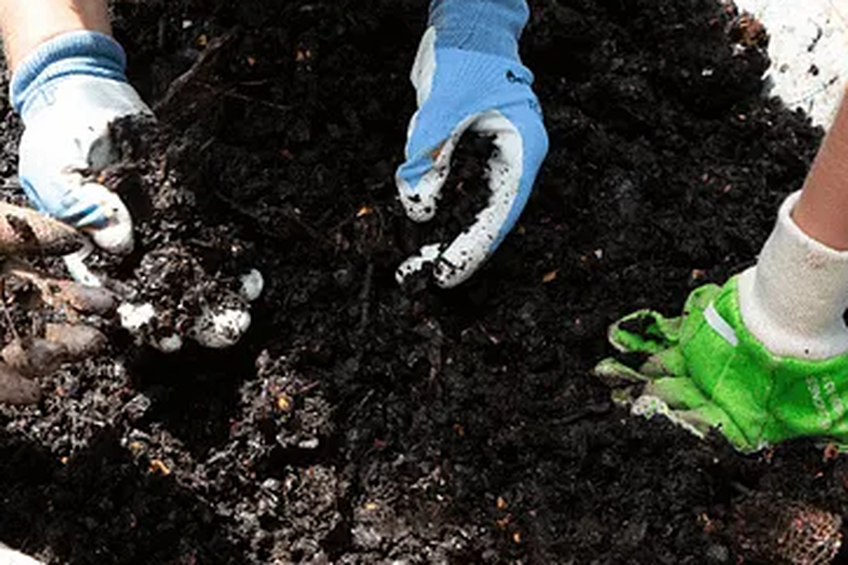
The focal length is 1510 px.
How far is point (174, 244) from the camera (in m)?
0.899
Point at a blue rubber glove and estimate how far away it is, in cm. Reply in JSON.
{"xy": [476, 104], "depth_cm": 87.9}
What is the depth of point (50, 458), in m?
0.865
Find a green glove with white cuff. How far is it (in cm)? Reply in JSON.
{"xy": [757, 352], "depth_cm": 85.7}
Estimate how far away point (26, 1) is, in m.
0.885
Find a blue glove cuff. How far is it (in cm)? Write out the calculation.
Pixel: (64, 64)
Edge pixels: (8, 85), (118, 45)
Span in pixels = sqrt((118 - 8)^2 + (85 - 45)^2) = 117 px
Real span ≈ 6.9 cm
Distance = focal length * real span / span in pixels = 1510 * 6.9 / 117 = 89.1 cm
